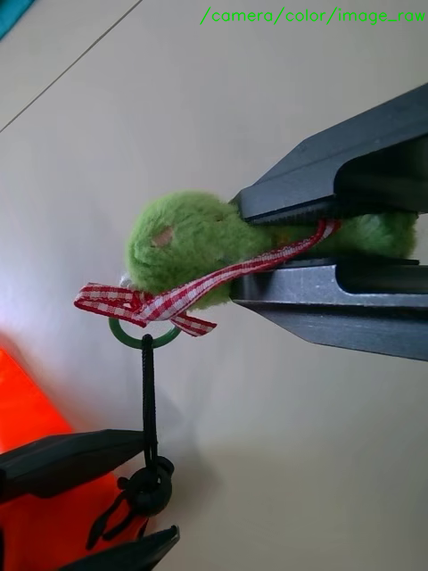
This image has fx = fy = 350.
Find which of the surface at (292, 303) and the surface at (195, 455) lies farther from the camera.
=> The surface at (195, 455)
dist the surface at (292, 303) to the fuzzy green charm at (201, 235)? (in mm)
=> 26mm
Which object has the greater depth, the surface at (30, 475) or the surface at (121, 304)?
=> The surface at (30, 475)
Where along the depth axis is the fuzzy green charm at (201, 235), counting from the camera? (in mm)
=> 78mm
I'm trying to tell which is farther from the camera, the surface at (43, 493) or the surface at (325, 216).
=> The surface at (43, 493)
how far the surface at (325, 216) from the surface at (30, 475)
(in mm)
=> 132mm
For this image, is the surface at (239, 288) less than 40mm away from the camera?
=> No
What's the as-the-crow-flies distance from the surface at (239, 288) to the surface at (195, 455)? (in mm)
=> 99mm
